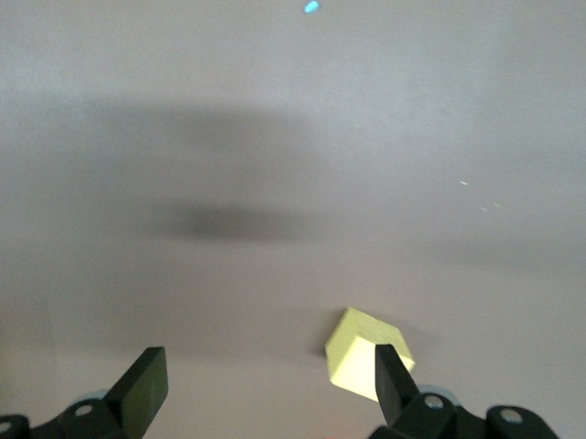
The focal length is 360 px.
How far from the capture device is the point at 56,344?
1.342 ft

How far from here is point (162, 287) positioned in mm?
388

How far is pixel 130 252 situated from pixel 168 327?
97mm

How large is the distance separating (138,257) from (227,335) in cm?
13.1

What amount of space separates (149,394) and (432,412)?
9.8cm

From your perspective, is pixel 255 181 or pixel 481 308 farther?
pixel 481 308

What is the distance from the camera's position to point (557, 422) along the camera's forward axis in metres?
0.438

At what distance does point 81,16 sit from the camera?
0.312m

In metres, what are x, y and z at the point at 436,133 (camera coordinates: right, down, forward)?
(0.136, -0.084, 0.339)

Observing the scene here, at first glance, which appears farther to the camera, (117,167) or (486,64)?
(117,167)

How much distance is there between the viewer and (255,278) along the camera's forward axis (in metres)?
0.384

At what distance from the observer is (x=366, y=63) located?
1.057 feet

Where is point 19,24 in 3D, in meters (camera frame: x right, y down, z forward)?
(-0.246, -0.176, 0.315)

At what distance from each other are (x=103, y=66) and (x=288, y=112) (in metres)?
0.176

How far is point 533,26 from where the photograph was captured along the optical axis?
313 millimetres

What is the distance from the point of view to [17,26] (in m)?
0.315

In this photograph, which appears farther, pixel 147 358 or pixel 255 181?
pixel 255 181
